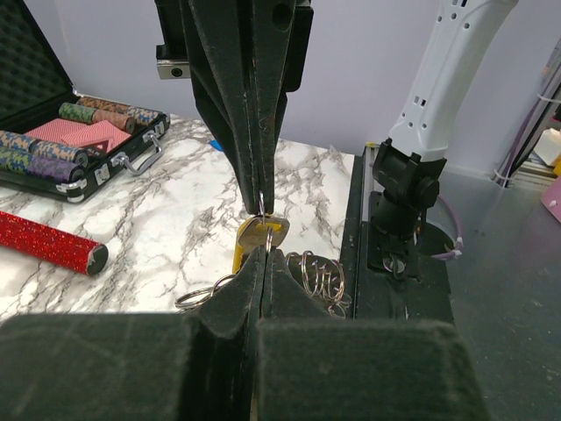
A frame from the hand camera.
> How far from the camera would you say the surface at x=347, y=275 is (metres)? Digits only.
0.464
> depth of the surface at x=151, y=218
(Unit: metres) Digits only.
0.498
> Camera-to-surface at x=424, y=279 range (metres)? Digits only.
0.472
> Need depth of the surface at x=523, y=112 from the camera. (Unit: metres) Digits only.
0.665
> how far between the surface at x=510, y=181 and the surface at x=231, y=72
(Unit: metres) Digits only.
0.783
